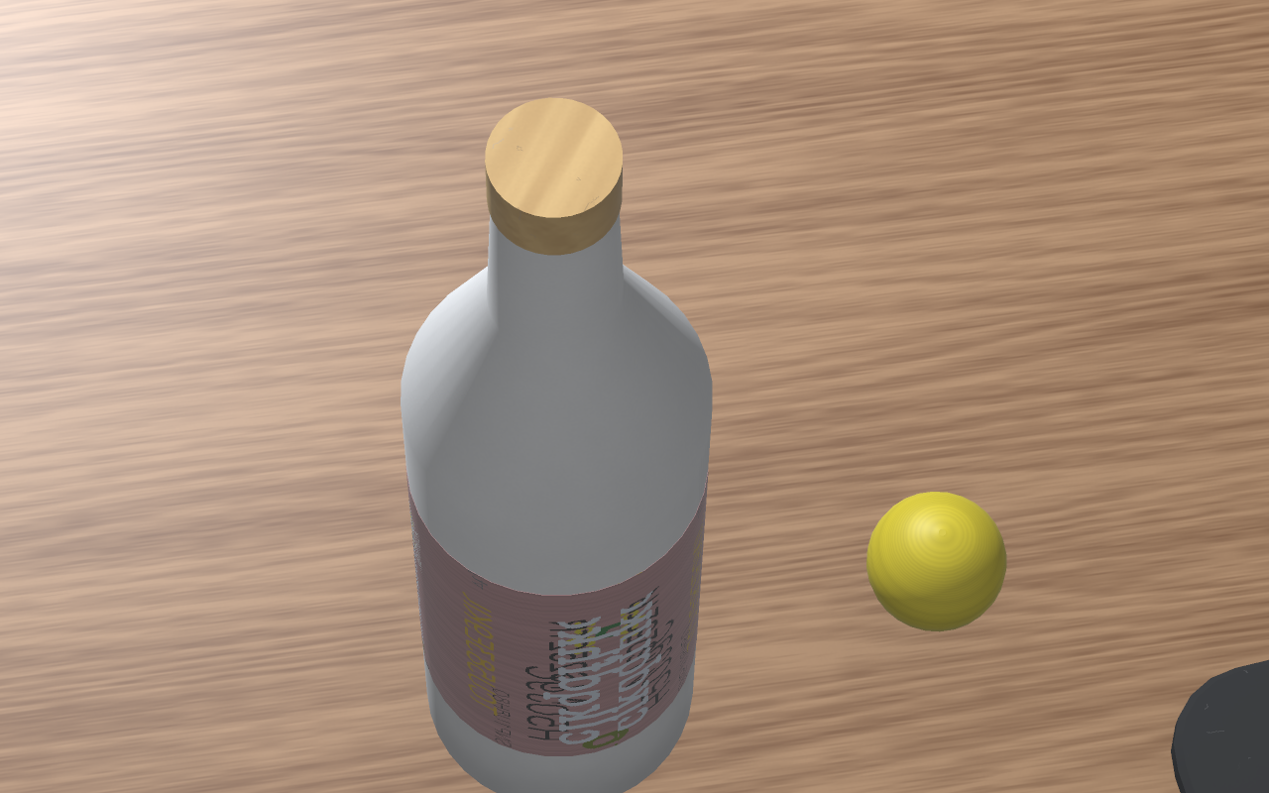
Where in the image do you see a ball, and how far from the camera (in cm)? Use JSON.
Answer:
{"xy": [936, 561], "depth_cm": 110.2}

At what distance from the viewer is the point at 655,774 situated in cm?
111.3

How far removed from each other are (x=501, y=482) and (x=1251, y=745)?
11.04 inches

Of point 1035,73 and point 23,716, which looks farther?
point 1035,73

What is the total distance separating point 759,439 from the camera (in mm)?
1161

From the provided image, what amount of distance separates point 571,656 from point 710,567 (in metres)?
0.139

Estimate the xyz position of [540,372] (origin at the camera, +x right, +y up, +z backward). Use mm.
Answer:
(-22, 6, -910)

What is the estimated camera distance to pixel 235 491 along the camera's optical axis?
3.776 feet

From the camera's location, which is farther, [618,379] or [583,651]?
[583,651]

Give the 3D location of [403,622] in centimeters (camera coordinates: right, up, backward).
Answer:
(-6.7, -6.5, -113.3)

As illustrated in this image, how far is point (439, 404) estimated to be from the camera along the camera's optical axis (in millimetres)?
937

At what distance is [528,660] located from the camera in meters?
1.014

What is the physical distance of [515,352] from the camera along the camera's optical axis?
0.909 metres

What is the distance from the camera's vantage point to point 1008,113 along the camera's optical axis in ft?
3.973

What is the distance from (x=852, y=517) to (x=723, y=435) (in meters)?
0.046

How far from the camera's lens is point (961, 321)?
46.41 inches

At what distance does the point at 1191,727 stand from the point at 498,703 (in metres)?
0.204

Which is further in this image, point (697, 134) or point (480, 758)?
point (697, 134)
